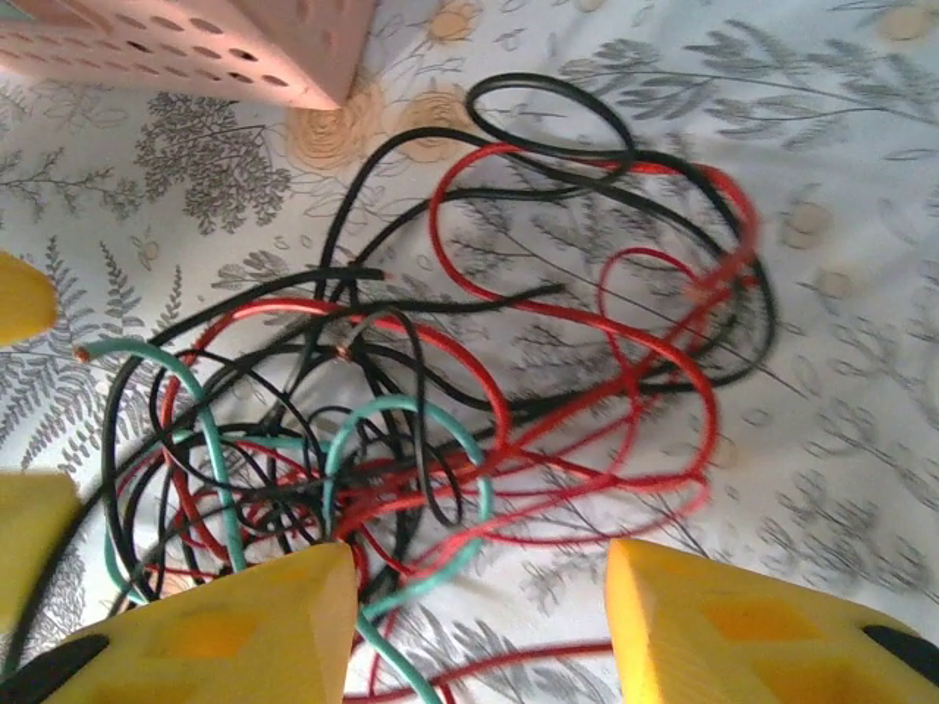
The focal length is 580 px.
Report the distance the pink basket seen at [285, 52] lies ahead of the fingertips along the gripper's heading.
about 12.3 cm
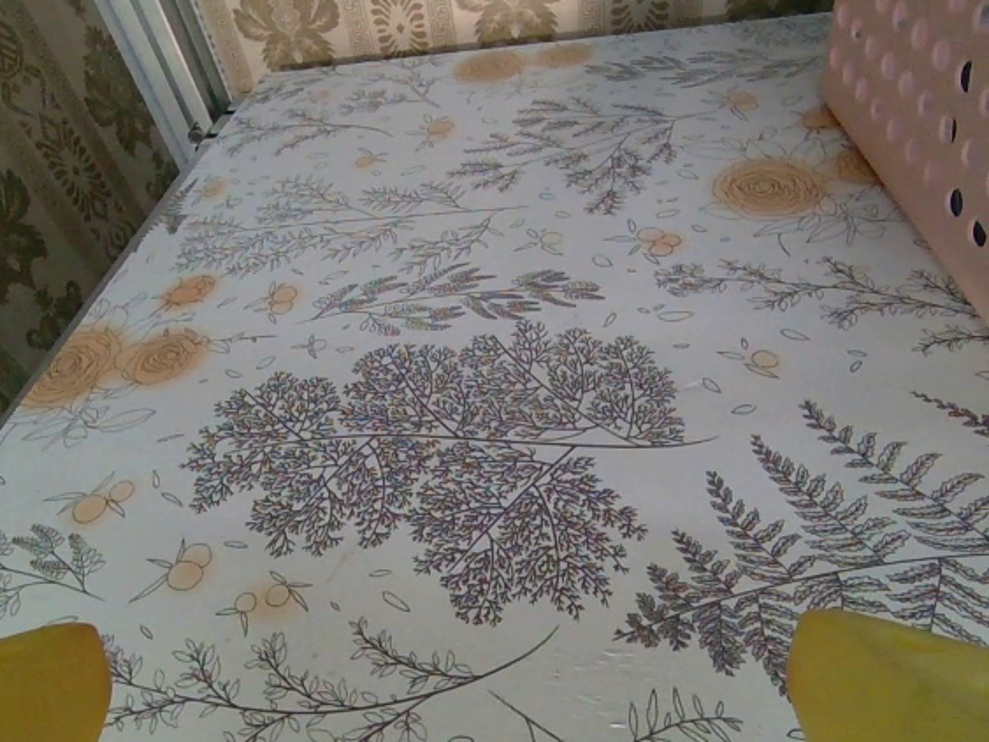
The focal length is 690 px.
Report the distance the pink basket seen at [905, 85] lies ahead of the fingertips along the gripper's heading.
about 17.7 cm
